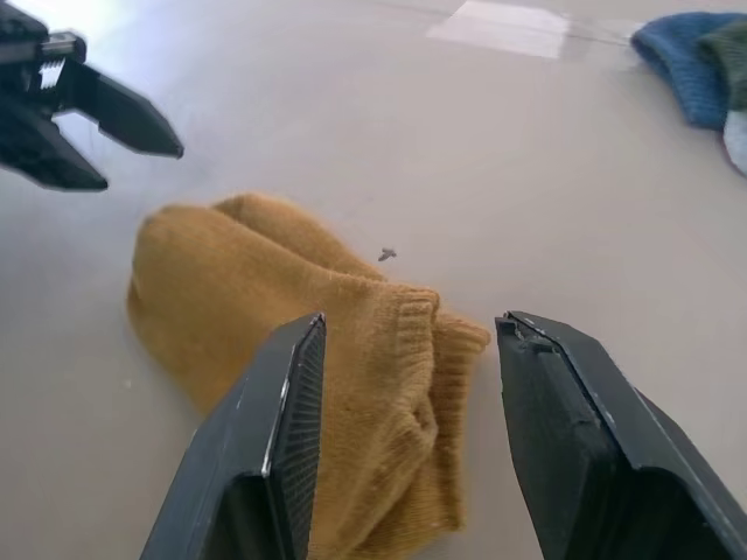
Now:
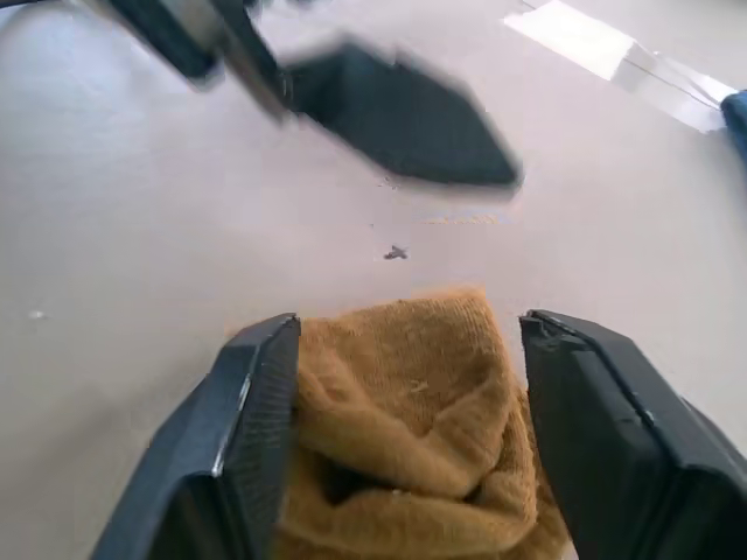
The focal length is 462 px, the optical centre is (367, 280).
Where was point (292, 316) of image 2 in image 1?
on the gripper
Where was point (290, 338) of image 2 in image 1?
on the gripper
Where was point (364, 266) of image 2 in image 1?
hidden
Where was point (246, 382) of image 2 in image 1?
on the gripper
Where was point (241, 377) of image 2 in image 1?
on the gripper
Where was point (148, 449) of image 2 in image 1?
on the gripper
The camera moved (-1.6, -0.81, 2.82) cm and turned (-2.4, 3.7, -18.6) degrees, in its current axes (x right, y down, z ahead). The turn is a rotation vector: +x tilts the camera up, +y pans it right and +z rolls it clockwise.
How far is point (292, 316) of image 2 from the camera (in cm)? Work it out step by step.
In image 1: it moves with the camera, so can't triangulate
Estimated depth ≈ 9.2 cm
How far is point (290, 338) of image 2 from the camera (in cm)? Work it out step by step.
In image 1: it moves with the camera, so can't triangulate
Estimated depth ≈ 8.7 cm
